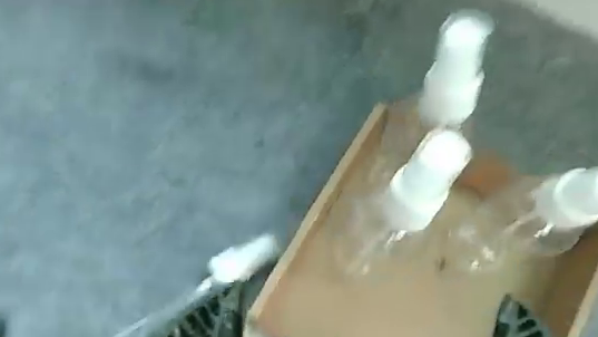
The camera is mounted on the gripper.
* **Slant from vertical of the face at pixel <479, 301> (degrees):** 89°
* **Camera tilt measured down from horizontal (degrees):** 70°
